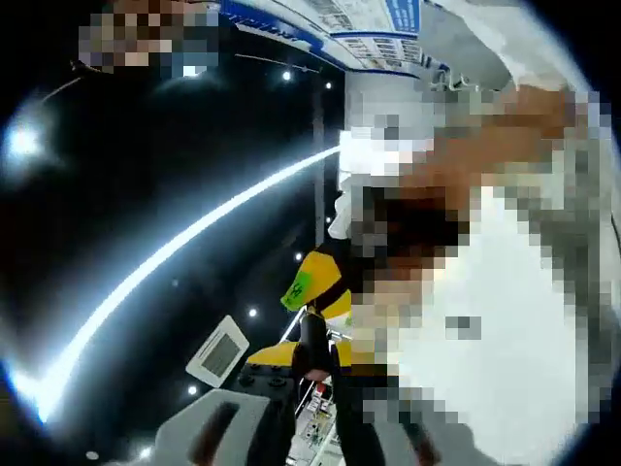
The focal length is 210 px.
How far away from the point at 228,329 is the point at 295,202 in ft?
8.271

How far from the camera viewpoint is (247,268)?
3052 mm

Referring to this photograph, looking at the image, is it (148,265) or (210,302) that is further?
(210,302)

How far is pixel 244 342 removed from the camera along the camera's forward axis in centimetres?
269.6

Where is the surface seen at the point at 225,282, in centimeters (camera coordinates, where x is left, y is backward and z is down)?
(126.0, -266.9, 52.1)

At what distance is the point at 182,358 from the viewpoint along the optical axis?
1973 millimetres

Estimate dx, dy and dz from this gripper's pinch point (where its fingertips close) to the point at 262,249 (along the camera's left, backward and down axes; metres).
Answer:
(0.853, -3.145, -0.001)

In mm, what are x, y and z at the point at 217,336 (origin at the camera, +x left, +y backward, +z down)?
(1230, -2209, 1143)

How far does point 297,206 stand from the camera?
3883mm

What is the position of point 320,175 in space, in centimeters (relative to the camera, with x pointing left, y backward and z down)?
(-12.6, -436.4, -156.7)

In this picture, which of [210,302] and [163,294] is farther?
[210,302]

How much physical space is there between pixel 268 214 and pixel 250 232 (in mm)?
462

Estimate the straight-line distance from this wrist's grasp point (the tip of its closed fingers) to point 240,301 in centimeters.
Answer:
321.1

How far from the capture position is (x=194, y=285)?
217.1 cm

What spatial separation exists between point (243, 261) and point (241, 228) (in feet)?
1.643

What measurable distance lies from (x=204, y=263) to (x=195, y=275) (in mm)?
188

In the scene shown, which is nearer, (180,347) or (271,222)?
(180,347)

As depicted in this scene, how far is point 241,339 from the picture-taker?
263.6 cm

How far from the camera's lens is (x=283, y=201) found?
349.1cm

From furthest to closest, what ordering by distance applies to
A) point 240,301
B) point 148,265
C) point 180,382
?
point 240,301, point 180,382, point 148,265

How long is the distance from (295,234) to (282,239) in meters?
0.405

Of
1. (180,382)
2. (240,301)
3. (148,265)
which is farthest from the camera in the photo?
(240,301)

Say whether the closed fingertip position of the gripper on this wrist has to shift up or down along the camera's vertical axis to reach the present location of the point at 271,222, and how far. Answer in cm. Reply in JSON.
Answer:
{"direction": "up", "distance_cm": 43.2}

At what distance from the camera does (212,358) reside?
84.24 inches

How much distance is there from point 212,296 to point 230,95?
8.620ft

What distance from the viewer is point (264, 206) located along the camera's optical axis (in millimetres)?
3098
